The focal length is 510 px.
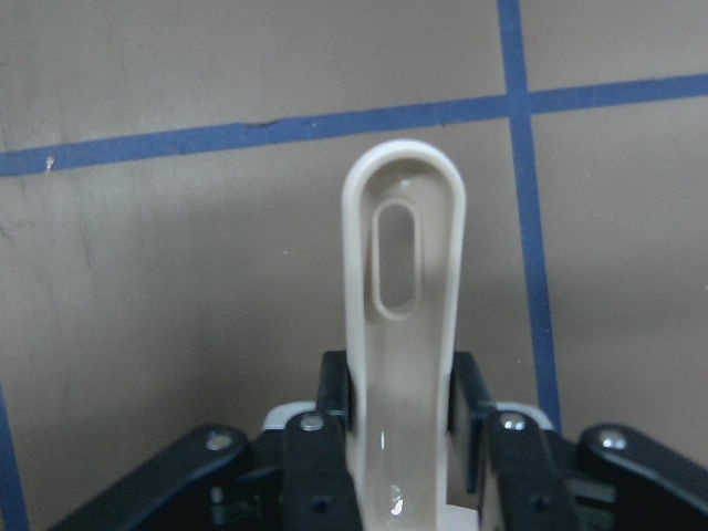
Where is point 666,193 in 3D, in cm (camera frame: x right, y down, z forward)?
(13.8, -3.2, 22.9)

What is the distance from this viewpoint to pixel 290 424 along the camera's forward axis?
0.351ft

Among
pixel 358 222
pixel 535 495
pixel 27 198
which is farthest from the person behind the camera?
pixel 27 198

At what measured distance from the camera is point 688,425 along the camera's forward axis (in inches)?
9.11

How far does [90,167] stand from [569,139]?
20.4cm

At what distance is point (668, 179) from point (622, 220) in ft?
0.094

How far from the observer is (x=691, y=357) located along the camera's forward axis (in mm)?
231

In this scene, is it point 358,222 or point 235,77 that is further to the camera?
point 235,77

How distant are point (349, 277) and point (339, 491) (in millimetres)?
68

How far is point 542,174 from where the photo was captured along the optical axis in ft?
0.735

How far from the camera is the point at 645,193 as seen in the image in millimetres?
228

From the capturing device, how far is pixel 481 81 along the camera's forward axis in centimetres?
22.1

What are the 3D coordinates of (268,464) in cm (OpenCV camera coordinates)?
(-1.8, 4.1, 10.4)

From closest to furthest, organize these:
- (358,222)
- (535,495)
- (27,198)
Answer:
(535,495)
(358,222)
(27,198)

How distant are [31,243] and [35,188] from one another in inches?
0.89

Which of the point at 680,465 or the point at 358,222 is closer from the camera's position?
the point at 680,465

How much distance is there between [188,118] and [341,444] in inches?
6.38

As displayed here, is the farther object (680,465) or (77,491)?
(77,491)

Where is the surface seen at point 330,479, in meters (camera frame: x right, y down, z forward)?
(-0.005, 0.037, 0.088)

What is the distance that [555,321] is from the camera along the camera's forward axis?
0.226 metres

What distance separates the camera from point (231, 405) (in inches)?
8.50

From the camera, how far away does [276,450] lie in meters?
0.108

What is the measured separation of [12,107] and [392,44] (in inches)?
6.22
